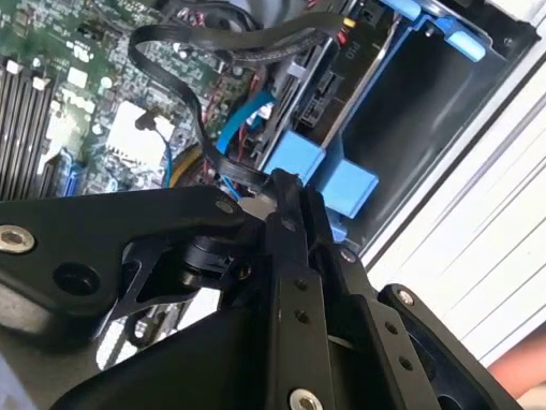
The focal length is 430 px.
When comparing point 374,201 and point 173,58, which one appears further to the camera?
point 173,58

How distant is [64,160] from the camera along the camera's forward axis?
0.37m

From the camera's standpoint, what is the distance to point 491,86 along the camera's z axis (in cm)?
18.0

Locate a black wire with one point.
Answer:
(219, 40)

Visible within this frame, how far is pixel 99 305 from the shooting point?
0.07m

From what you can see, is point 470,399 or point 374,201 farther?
point 374,201

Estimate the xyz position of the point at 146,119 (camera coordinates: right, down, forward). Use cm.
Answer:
(-10.0, -6.8, 34.1)

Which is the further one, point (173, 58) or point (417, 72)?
point (173, 58)

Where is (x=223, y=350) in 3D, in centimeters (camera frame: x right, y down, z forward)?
(-0.9, 2.7, 7.7)

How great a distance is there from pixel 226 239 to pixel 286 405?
56 millimetres

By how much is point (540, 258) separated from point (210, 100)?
1.087 ft

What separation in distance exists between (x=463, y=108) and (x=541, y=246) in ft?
0.84

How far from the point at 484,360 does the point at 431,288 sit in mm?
130

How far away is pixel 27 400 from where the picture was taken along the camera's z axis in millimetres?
60

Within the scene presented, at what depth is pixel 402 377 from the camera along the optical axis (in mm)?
78

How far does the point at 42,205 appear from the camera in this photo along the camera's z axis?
3.19 inches

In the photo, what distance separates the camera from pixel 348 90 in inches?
7.58

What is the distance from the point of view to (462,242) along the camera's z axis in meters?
0.39
